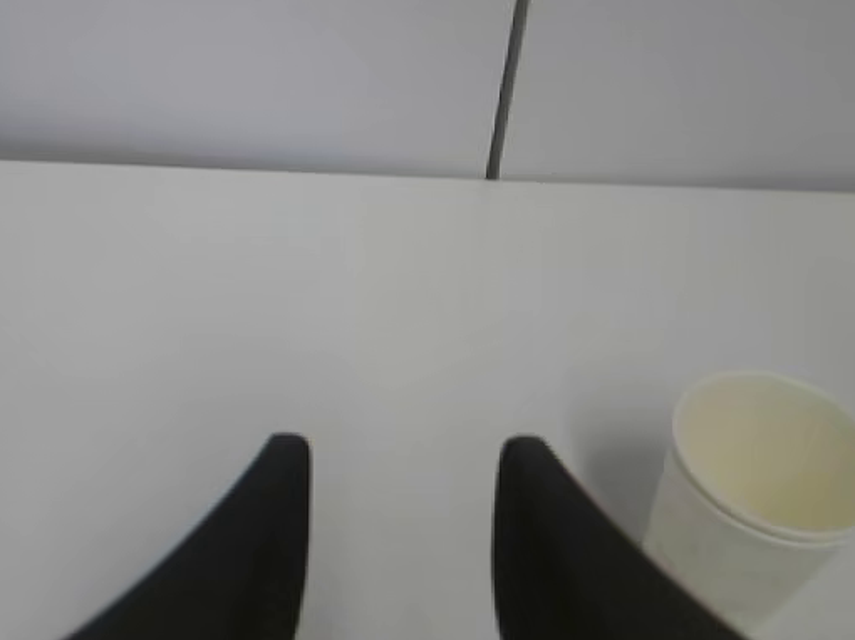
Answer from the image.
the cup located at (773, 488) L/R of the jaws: Right.
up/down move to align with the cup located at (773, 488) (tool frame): Down 122 millimeters.
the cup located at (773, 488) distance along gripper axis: 163 millimeters.
